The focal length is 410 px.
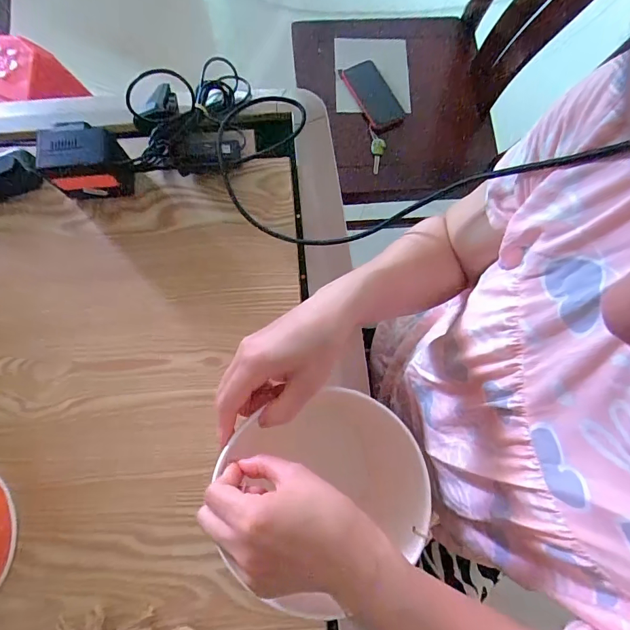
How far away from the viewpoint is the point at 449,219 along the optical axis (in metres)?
0.417

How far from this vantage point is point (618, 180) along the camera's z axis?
0.238 metres

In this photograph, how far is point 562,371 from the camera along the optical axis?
285 mm

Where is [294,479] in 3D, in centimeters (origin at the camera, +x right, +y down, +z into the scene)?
(-1.4, 11.2, 28.1)

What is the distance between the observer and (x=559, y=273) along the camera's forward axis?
277 millimetres

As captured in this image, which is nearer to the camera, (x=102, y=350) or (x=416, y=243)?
(x=416, y=243)

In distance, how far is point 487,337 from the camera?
34.1 cm

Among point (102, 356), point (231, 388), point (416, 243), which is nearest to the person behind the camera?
point (231, 388)

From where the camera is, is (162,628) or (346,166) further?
(346,166)

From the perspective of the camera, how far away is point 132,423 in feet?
1.488

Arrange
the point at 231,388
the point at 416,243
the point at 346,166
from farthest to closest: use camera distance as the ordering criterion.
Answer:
1. the point at 346,166
2. the point at 416,243
3. the point at 231,388

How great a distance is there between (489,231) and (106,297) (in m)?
0.414

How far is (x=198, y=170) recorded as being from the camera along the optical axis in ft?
1.628

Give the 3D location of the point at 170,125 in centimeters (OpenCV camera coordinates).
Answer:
(-16.5, -21.7, 47.5)

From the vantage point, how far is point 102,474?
443 millimetres

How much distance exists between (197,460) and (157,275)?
0.707 feet

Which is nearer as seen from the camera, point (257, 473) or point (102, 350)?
point (257, 473)

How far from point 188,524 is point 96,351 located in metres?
0.214

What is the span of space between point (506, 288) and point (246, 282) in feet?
0.929

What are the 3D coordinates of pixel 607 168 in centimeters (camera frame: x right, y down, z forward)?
(17.2, -8.6, 24.3)

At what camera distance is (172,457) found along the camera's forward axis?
445 mm

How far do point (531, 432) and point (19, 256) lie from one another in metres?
0.571

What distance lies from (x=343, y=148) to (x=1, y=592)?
86.9 centimetres
